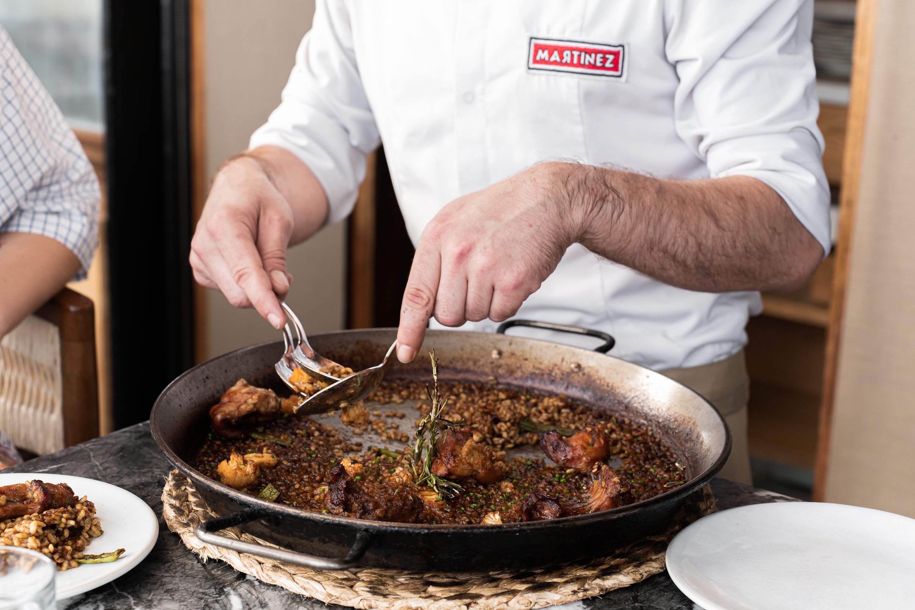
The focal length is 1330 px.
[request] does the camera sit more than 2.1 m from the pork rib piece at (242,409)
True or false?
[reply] false
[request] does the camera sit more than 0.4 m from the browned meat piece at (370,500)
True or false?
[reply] true
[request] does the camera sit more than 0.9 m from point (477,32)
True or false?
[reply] true
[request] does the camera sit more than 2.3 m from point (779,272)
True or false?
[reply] false
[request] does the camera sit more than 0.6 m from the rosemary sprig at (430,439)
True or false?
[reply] true
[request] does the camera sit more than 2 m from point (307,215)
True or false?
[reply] false
